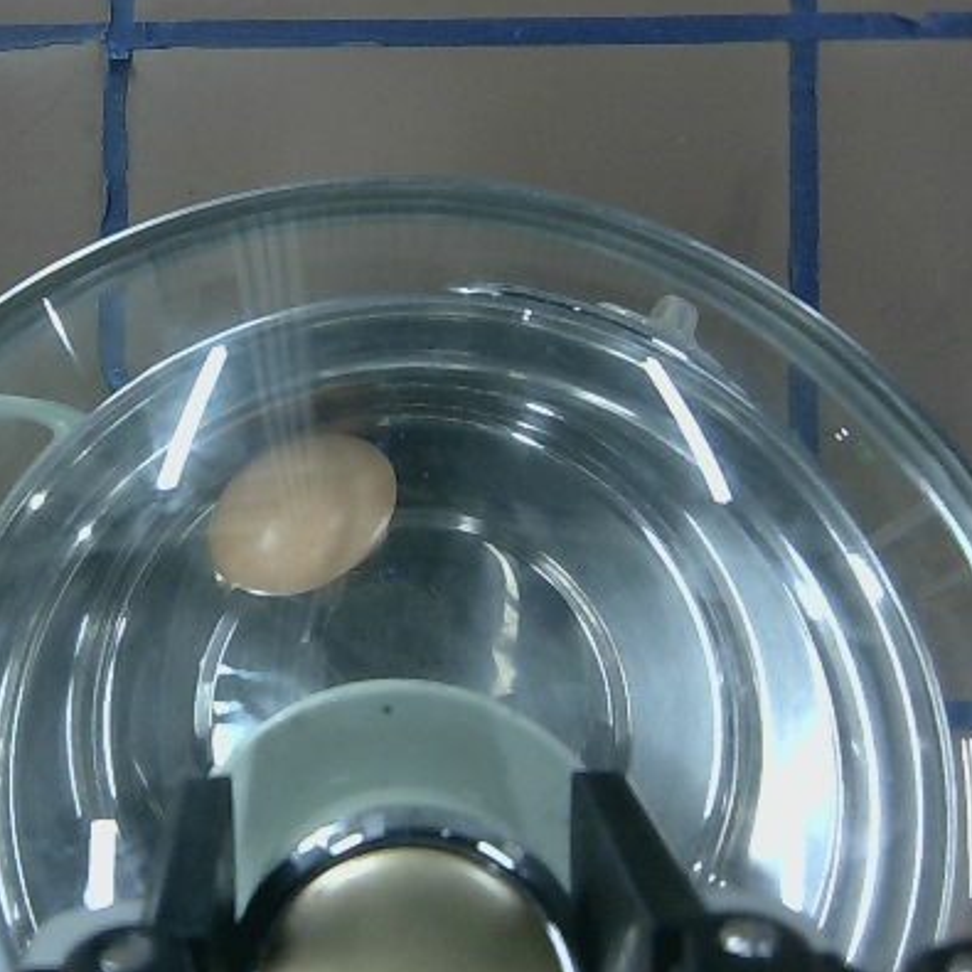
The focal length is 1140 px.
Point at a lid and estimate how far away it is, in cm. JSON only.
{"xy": [291, 463], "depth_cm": 27.8}
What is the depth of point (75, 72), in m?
0.41
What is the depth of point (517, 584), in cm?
30.1
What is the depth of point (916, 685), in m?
0.23
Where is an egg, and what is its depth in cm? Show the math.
Pixel: (306, 510)
Opposite edges: (215, 514), (392, 514)
Apparent size = 392 − 215 = 177 px
Actual size ≈ 4.7 cm
Distance from the camera = focal length × actual size ÷ apparent size = 1140 × 4.7 ÷ 177 = 30.3 cm
